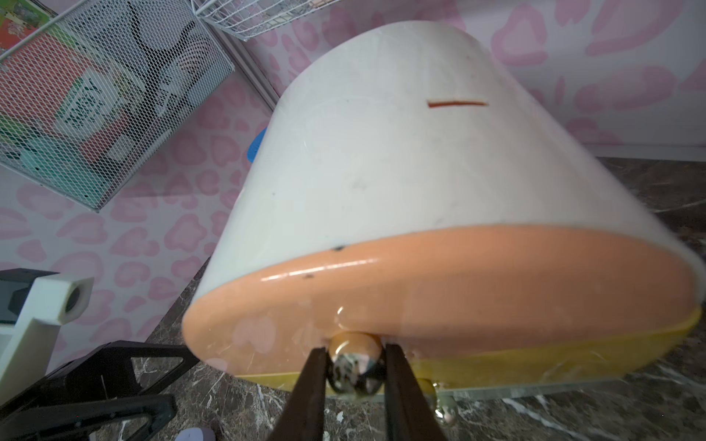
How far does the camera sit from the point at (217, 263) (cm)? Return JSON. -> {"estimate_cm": 9.8}
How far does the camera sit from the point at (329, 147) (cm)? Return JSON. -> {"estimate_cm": 9.5}
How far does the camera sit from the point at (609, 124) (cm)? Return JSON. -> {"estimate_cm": 29.7}
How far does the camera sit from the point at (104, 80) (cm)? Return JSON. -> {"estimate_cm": 40.0}
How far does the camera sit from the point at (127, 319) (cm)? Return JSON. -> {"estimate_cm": 54.9}
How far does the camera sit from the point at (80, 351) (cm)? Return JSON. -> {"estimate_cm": 50.6}
